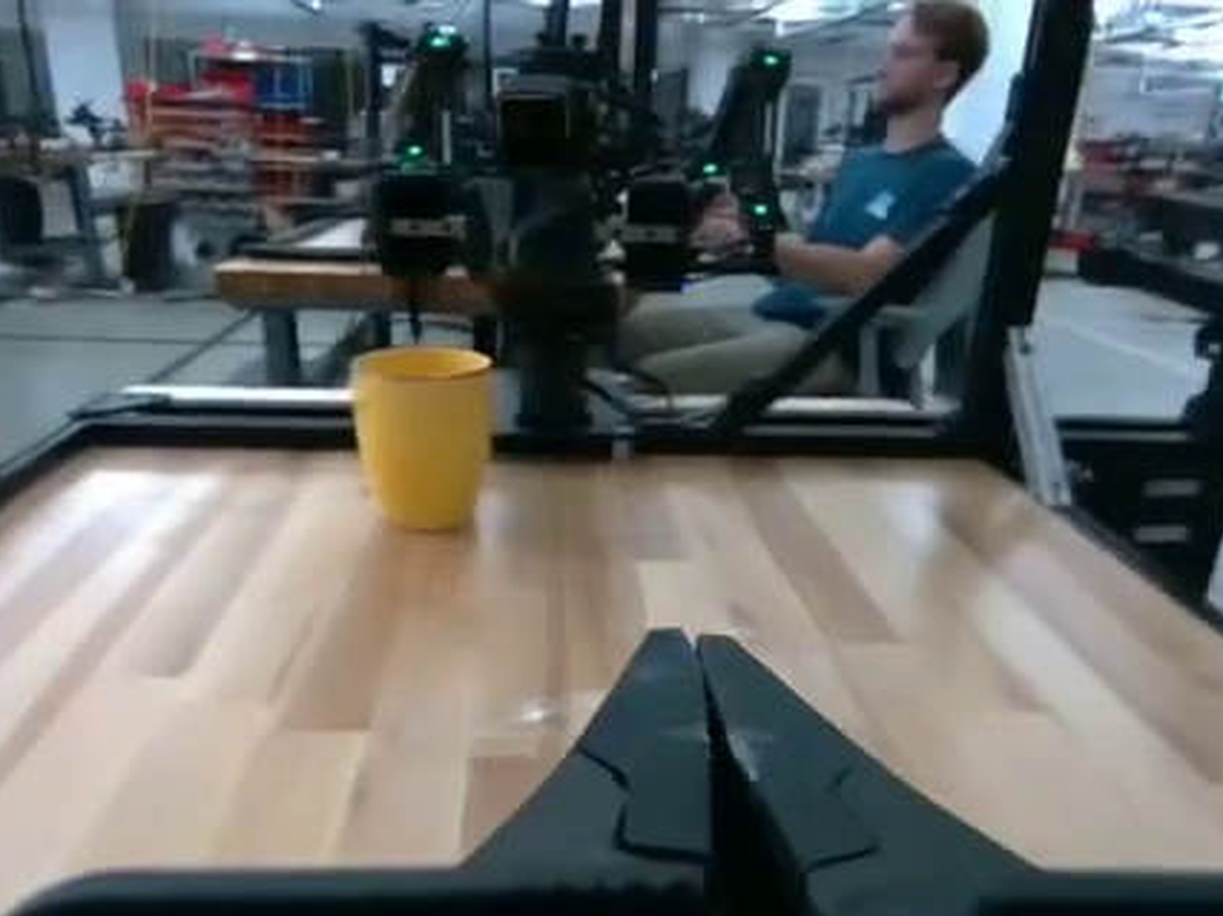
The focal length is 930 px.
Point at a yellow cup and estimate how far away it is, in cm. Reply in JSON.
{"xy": [423, 386], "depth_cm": 57.8}
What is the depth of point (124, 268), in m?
4.92
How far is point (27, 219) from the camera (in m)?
4.75
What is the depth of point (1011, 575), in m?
0.59
